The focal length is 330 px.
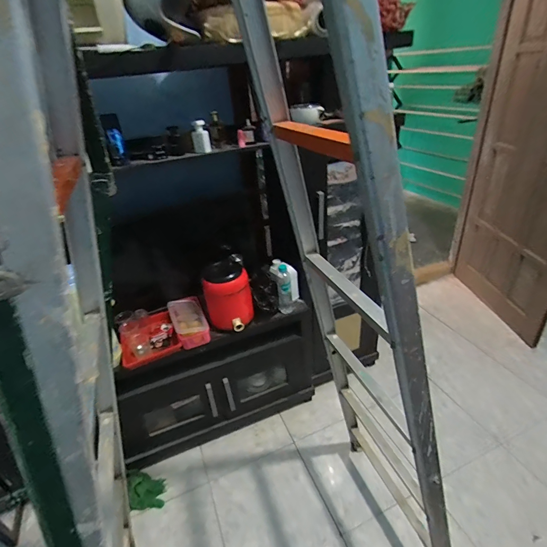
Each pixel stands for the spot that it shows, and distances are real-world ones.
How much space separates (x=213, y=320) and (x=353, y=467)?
0.877 metres

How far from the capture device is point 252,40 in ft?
1.760

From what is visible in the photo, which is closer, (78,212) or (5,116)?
(5,116)

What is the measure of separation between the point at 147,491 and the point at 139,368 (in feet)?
1.844

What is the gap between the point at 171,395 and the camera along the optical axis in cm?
140.9

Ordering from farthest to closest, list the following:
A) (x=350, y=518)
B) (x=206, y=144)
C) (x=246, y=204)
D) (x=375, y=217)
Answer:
(x=246, y=204) → (x=350, y=518) → (x=206, y=144) → (x=375, y=217)

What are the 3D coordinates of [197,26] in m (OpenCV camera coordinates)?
(-0.225, -0.736, 0.998)

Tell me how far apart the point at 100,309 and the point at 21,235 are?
0.429m

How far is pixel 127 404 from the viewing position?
1.340 m

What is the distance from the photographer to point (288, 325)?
1.468 meters

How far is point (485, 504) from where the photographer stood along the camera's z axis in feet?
4.217

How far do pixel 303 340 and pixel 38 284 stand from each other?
4.402ft

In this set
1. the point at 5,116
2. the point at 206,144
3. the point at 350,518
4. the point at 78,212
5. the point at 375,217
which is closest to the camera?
the point at 5,116

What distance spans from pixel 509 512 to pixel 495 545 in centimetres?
14.4

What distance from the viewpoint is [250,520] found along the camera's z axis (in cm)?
131.1

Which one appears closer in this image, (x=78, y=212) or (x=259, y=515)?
(x=78, y=212)

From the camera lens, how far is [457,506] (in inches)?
50.45

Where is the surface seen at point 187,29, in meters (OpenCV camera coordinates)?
(-0.246, -0.695, 0.955)

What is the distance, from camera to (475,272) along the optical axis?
245.5 centimetres

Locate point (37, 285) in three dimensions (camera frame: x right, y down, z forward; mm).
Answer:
(-206, 10, 292)

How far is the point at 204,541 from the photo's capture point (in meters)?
1.261

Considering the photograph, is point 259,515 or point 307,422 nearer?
point 259,515

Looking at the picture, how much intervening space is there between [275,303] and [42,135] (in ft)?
3.844
